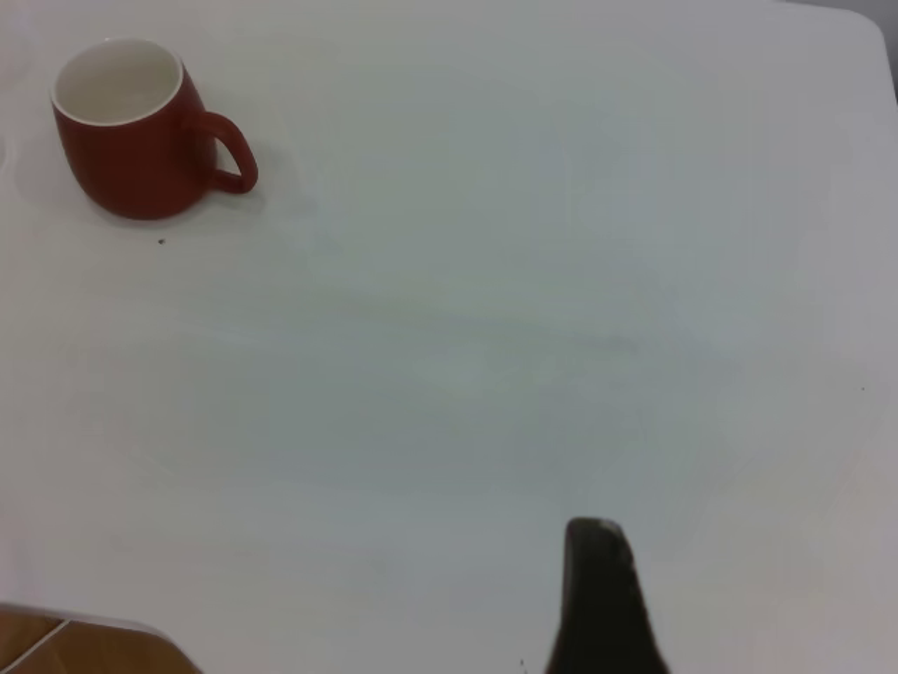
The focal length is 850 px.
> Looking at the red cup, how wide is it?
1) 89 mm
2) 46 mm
1
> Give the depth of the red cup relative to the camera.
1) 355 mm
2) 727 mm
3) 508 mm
3
